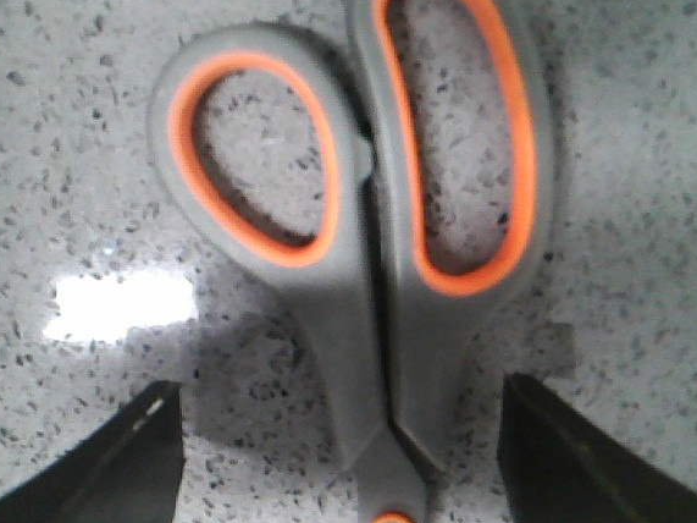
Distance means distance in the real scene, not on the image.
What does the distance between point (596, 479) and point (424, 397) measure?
0.047 m

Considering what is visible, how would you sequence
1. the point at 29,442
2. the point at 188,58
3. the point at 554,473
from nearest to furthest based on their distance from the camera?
the point at 554,473 → the point at 188,58 → the point at 29,442

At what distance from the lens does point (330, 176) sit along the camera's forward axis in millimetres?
117

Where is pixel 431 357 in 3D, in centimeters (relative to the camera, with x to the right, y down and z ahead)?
(1.7, 2.0, 12.2)

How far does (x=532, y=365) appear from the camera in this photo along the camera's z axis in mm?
134

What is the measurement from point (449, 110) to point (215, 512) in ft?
0.340

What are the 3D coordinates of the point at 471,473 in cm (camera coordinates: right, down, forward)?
(2.8, 4.8, 13.8)

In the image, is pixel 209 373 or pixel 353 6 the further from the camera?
pixel 209 373

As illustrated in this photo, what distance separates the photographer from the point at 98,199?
0.128m

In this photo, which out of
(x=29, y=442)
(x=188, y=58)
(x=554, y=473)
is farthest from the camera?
(x=29, y=442)

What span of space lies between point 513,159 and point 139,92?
0.078 metres

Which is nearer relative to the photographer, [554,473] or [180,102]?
[554,473]

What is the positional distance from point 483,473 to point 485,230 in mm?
56

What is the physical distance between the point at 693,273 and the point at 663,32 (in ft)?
0.168

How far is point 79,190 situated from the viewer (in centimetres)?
12.8

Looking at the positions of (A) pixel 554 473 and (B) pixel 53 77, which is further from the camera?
(B) pixel 53 77

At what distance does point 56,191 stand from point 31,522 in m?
0.078

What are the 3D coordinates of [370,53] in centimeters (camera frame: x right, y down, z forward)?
(0.4, -4.0, 11.5)

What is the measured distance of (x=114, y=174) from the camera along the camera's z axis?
12.7 cm

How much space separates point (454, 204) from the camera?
126 millimetres

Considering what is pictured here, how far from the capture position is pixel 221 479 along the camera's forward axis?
0.137 metres

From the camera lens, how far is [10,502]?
7.4cm

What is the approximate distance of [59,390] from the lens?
0.134 metres
